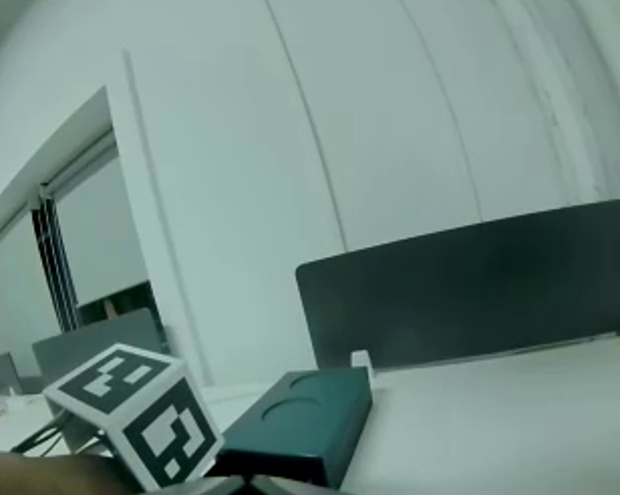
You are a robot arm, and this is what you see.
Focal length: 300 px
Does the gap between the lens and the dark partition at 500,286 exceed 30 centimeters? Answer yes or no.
Yes

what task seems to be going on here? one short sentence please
it looks like the gripper is picking up or moving a box at a white desk.

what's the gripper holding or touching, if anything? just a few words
looks like a teal box

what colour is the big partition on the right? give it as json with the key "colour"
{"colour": "dark grey"}

